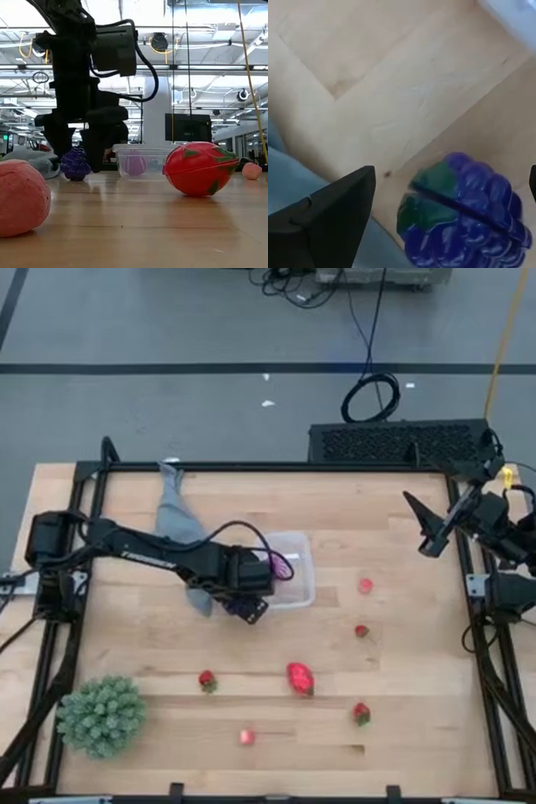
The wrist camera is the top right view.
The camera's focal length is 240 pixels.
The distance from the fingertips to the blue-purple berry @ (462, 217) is 31 mm.
